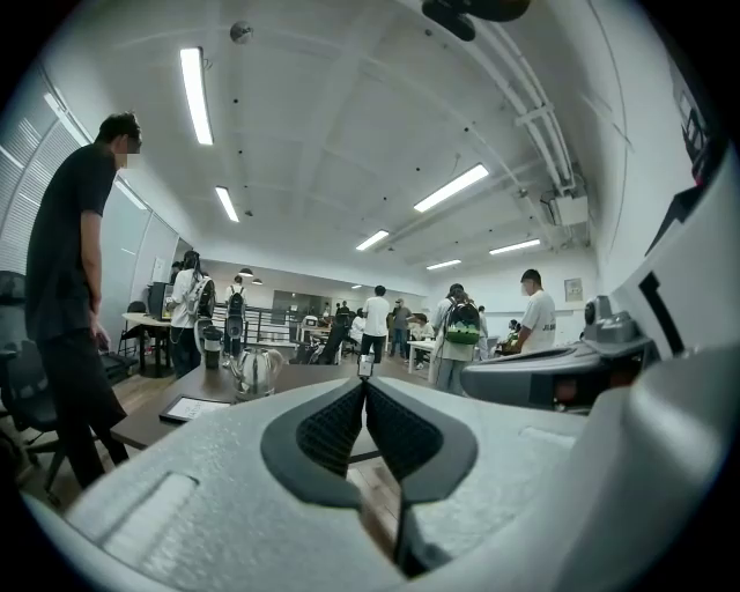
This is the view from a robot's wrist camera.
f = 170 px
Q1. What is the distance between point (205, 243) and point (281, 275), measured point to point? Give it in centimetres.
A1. 234.6

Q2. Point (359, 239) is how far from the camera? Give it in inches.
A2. 216.0

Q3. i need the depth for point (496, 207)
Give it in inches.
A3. 121.4

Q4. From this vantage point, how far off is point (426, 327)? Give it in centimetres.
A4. 427.0

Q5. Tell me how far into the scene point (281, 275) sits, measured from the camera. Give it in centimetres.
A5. 495.0

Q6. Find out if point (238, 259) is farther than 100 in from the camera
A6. Yes.

